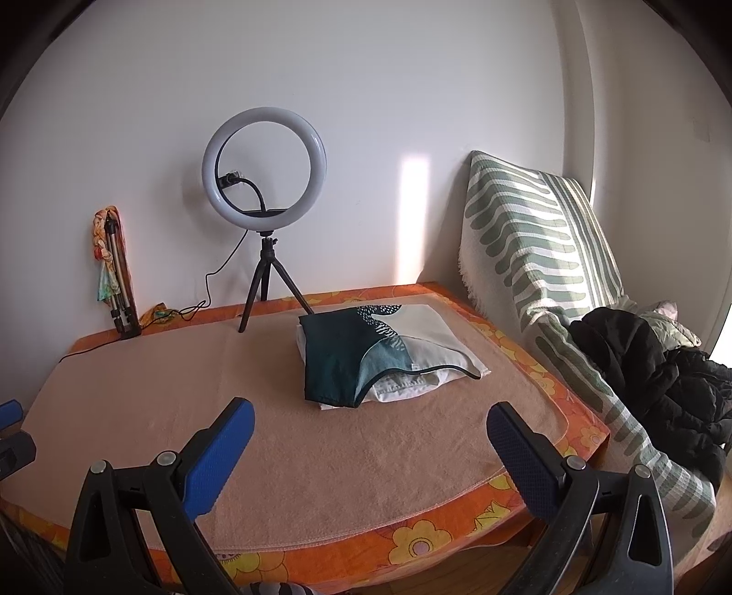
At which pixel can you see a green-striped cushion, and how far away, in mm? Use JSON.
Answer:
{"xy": [535, 247], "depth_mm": 606}

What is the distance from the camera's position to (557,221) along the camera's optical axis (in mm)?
666

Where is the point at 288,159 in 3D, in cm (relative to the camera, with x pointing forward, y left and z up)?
(55.2, 18.2, 36.1)

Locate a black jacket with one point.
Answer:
(659, 371)

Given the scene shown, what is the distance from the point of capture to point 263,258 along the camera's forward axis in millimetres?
558

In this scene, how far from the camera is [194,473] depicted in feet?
0.20

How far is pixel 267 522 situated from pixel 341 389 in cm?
20.3

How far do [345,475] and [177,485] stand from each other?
0.28m

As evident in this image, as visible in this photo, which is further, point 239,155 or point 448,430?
point 239,155

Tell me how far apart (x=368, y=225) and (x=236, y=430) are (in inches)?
26.41

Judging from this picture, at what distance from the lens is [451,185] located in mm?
710

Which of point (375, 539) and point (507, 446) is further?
point (375, 539)

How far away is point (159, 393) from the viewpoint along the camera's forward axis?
38.1 centimetres

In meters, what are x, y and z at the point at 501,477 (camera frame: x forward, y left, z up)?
(0.286, -0.168, -0.202)

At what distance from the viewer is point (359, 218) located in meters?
0.68

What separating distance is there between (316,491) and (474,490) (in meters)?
0.19

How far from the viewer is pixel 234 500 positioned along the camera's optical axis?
0.817 ft

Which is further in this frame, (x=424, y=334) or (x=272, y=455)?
(x=424, y=334)

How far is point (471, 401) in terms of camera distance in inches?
15.97
